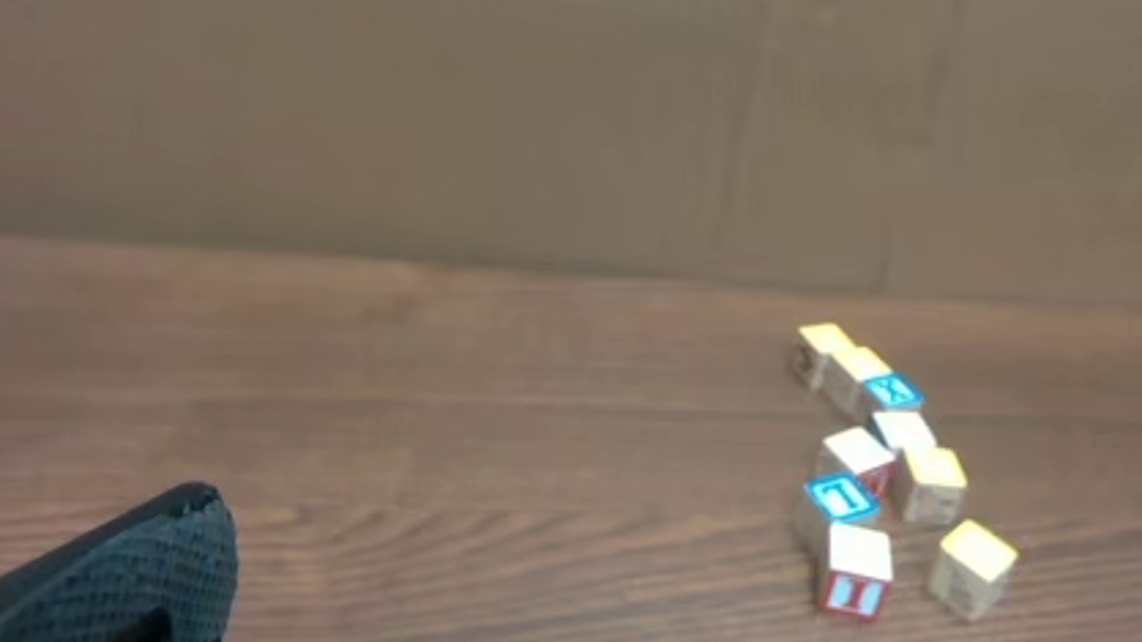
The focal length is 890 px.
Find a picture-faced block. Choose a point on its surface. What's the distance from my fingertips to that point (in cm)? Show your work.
Where the fingertips would meet: at (676, 534), depth: about 9.5 cm
Picture-faced block: at (851, 454), depth: about 50.1 cm
Forward = object depth - fingertip depth = 50.1 - 9.5 = 40.6 cm
Right of the fingertips: about 9.4 cm
Down from the fingertips: about 9.9 cm
Total distance = sqrt(forward^2 + right^2 + down^2) = sqrt(40.6^2 + 9.4^2 + 9.9^2) = 42.8 cm
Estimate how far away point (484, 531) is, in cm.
44.9
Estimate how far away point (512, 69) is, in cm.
61.9
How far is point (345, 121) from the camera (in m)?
0.621
